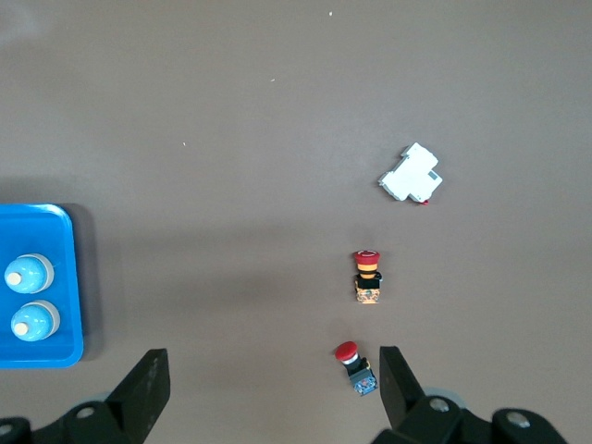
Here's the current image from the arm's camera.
Prompt: Find the distance between the point at 376,42 and the camera. Use centimeters. A rough figure will do. Leave out the unit.
Response: 53

Prompt: Can you tell how far the bells at 33,323 is from the camera? Use centimeters. A rough figure will do. Leave out the unit.
Response: 56

Prompt: Give the depth of the point at 550,69 relative to the camera. Use centimeters. A rough figure will do. Leave out the unit.
Response: 52

Prompt: What is the direct line distance between the point at 376,42 and the bells at 33,323? Use centimeters. A rough figure will do. Leave out the unit.
Response: 68

